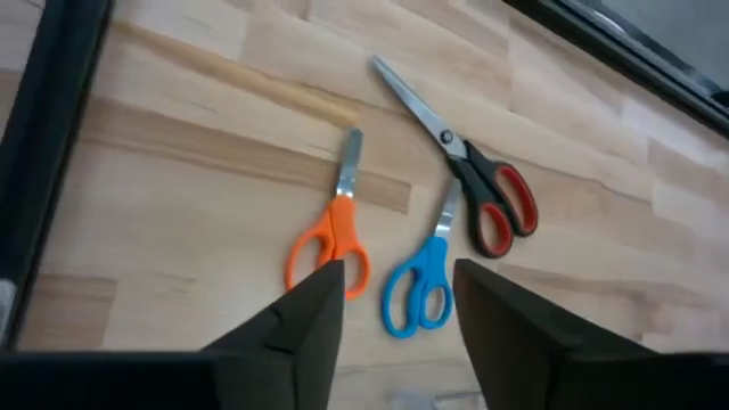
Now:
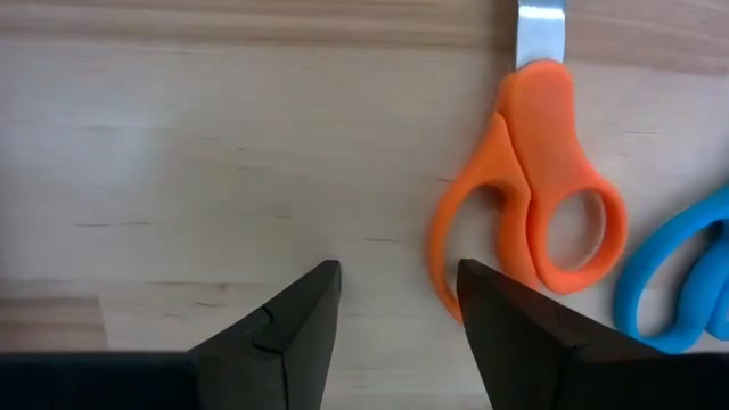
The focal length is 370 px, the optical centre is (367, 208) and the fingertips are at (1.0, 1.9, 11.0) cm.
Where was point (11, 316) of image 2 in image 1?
[56, 286]
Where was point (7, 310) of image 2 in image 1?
[55, 282]
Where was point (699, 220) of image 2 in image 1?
[407, 266]
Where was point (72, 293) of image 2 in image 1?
[103, 276]
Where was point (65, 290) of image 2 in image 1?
[99, 274]
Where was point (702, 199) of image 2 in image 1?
[409, 260]
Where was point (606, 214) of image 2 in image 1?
[365, 261]
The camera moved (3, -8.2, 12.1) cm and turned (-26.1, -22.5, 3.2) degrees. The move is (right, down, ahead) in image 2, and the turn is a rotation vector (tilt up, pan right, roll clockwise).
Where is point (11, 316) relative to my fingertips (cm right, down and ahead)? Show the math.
Match in image 1: (56, 286)
Lens distortion: small
Without the rotation = (56, 286) rotated by (26.1, 22.5, -3.2) degrees = (250, 124)
Shift in x = 250 − 11 = 239 px
Pixels from centre = 250 − 367 = -117 px
Depth = (focal length × move right − pixels from centre × move ahead) / shift = (370 × 3 − (-117) × 12.1) / 239 = (1110 − (-1415.7)) / 239 = 2525.7 / 239 = 10.6 cm
Right of the camera = (x − centre x) × depth / focal length = (11 − 367) × 10.6 / 370 = -10.2 cm
Down from the camera = (y − centre y) × depth / focal length = (316 − 208) × 10.6 / 370 = 3.1 cm
From the fingertips = (right, down, depth) − fingertips = (-10.2, 3.1, 10.6) − (1.0, 1.9, 11.0) = (-11.2, 1.2, -0.4) cm
Between the fingers? no
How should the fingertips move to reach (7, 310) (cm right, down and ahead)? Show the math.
Match in image 1: (55, 282)
Lens distortion: small
Without the rotation = (55, 282) rotated by (26.1, 22.5, -3.2) degrees = (248, 121)
Shift in x = 248 − 7 = 241 px
Pixels from centre = 248 − 367 = -119 px
Depth = (focal length × move right − pixels from centre × move ahead) / shift = (370 × 3 − (-119) × 12.1) / 241 = (1110 − (-1439.9)) / 241 = 2549.9 / 241 = 10.6 cm
Right of the camera = (x − centre x) × depth / focal length = (7 − 367) × 10.6 / 370 = -10.3 cm
Down from the camera = (y − centre y) × depth / focal length = (310 − 208) × 10.6 / 370 = 2.9 cm
From the fingertips = (right, down, depth) − fingertips = (-10.3, 2.9, 10.6) − (1.0, 1.9, 11.0) = (-11.3, 1.0, -0.4) cm
Between the fingers? no
